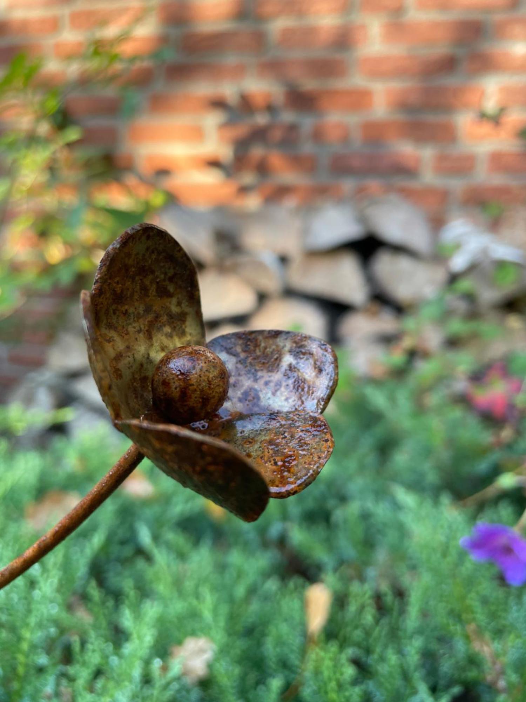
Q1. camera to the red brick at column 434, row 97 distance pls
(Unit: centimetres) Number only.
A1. 216.2

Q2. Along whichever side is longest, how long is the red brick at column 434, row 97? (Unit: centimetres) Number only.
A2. 21.5

